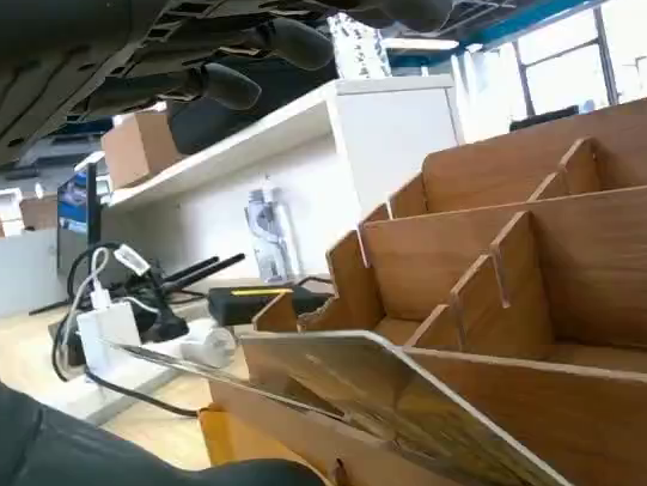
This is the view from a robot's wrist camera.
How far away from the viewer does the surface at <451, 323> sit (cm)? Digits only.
15.8

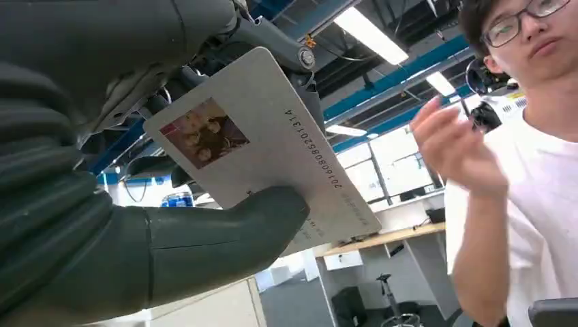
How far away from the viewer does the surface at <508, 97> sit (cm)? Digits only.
135.7

